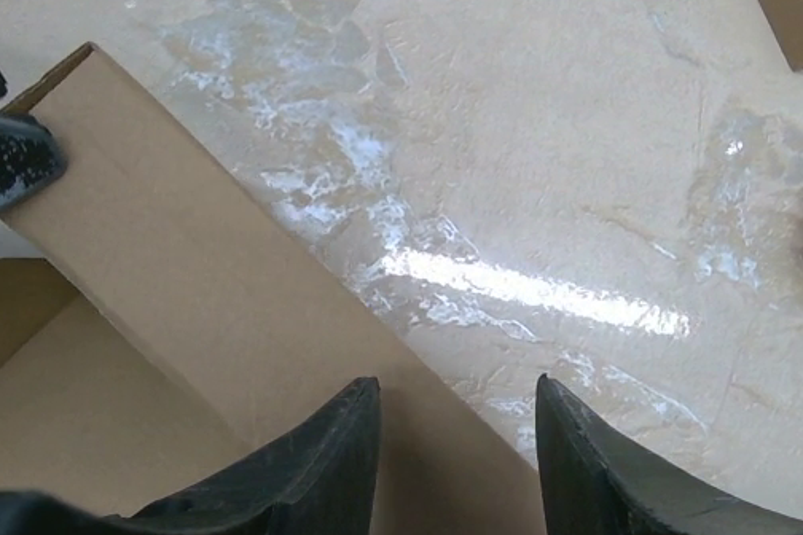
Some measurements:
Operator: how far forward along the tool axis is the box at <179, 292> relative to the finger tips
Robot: 2.1 centimetres
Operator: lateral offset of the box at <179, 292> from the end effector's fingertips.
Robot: left 6.8 centimetres
